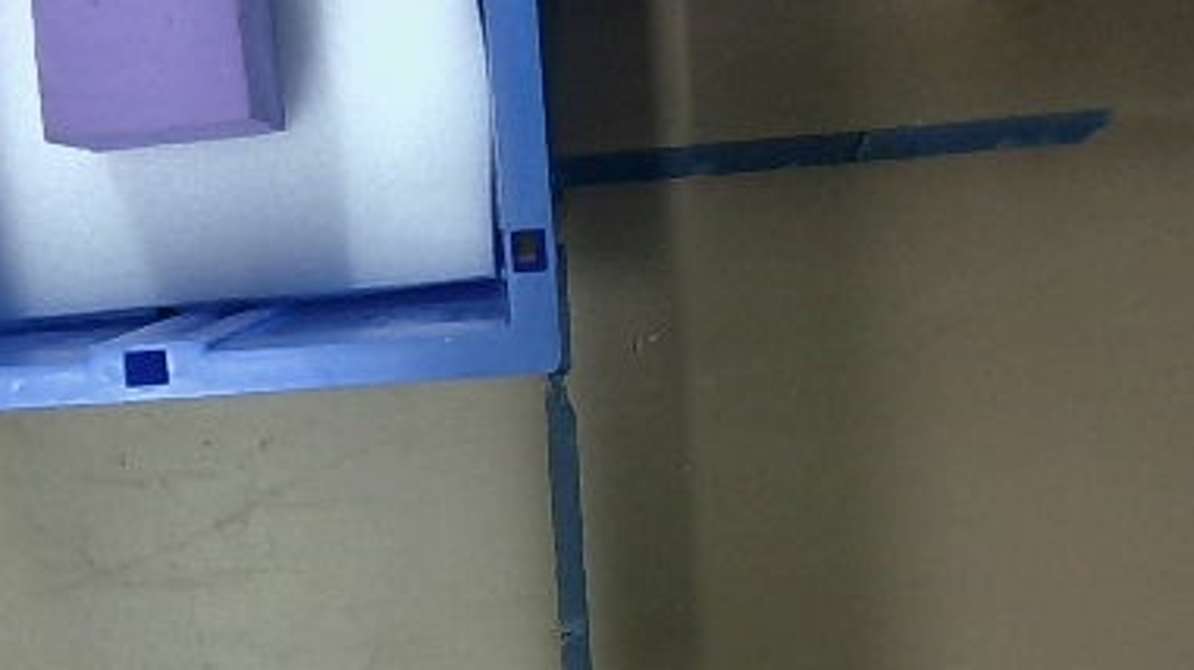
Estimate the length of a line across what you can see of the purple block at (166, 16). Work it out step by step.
Actual size ≈ 6.6 cm
Edges: (36, 29), (270, 7)
Size in the image = √((270 - 36)² + (29 - 7)²) = 235 px
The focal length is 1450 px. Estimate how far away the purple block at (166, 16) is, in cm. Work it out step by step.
Distance from the camera = focal length × actual size / size in the image = 1450 × 6.6 / 235 = 40.7 cm
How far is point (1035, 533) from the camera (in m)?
0.49
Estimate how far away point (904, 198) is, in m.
0.48
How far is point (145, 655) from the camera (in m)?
0.52
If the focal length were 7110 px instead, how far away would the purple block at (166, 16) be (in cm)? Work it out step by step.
Distance from the camera = focal length × actual size / size in the image = 7110 × 6.6 / 235 = 199.7 cm
